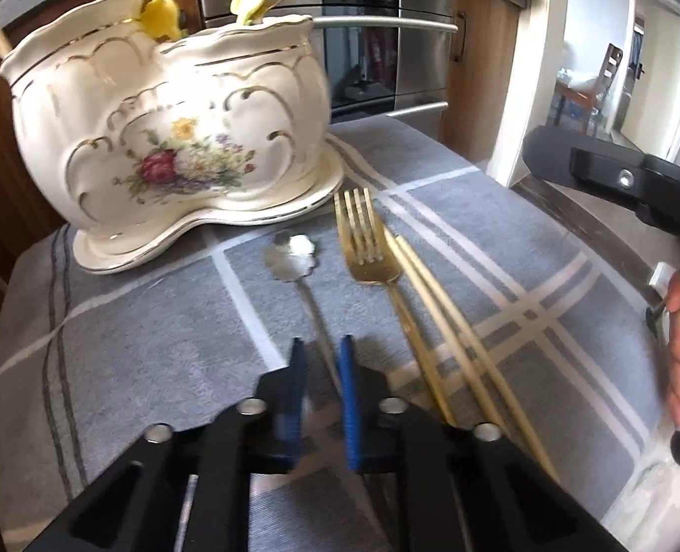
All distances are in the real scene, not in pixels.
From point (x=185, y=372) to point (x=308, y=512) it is 8.1 centimetres.
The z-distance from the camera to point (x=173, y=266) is 16.3 centimetres.
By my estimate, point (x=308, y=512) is 8.7 centimetres from the camera.
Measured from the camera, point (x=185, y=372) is 12.2 centimetres away.
